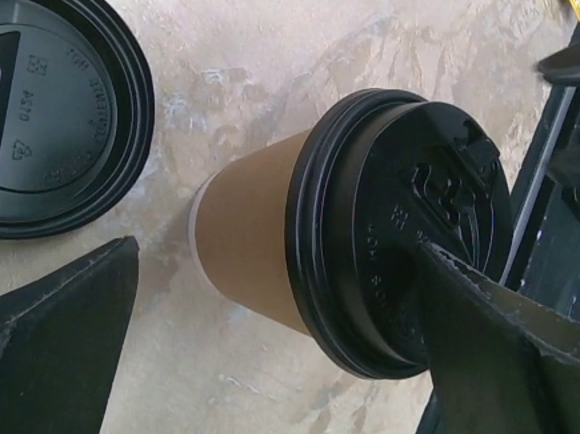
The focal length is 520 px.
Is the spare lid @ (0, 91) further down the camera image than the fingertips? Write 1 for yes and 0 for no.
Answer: 0
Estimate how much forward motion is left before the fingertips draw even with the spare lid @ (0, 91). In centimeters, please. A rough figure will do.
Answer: 5
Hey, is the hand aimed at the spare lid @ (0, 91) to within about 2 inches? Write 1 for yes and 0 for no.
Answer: 0
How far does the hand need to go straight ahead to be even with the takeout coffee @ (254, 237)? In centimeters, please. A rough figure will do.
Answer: 1
